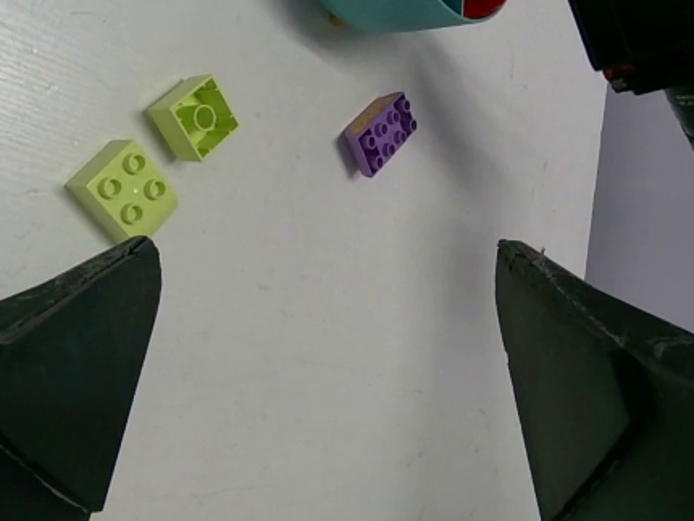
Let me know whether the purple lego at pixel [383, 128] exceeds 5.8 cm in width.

No

